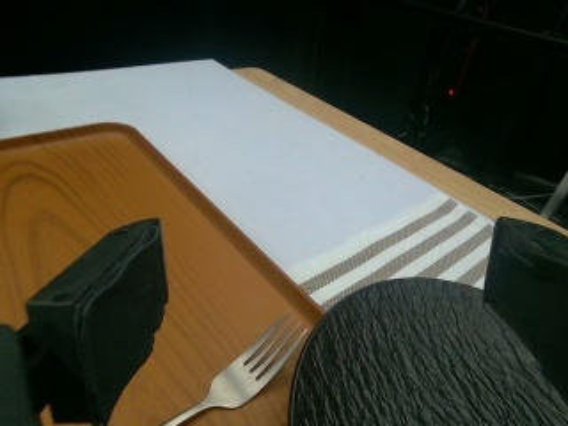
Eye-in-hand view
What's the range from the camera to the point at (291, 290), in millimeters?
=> About 272 millimeters
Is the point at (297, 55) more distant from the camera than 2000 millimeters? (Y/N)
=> N
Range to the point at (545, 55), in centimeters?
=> About 91.9 centimeters
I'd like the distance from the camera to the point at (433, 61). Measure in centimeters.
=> About 166.0 centimeters
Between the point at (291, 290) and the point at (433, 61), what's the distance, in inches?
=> About 66.6 inches
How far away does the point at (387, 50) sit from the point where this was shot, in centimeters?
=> About 158.8 centimeters
